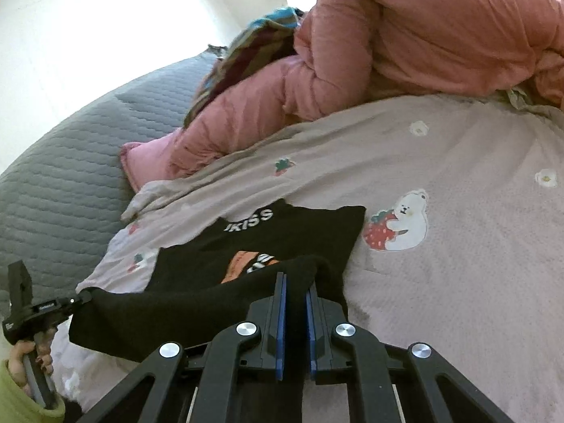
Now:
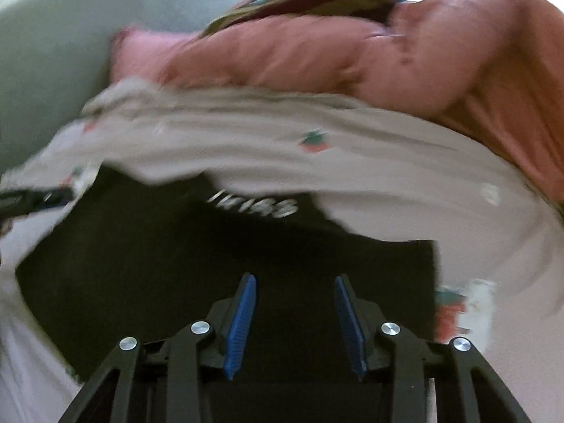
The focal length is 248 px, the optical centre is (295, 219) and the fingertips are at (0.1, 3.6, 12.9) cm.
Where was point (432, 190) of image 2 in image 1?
[366, 154]
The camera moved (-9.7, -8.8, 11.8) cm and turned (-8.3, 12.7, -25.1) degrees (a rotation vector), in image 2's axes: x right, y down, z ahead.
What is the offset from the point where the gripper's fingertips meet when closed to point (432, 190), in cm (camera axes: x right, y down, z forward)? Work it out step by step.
Same point in image 1: (366, 154)
Lens distortion: too large to triangulate
Depth ≈ 28.6 cm
Right of the camera ≈ 17.9 cm
Down from the camera ≈ -3.9 cm
Offset = (right, down, depth) − fingertips = (17.9, -3.9, 28.6) − (0.1, 3.6, 12.9) = (17.8, -7.5, 15.7) cm
If I closed now, would that point be between the fingertips? no
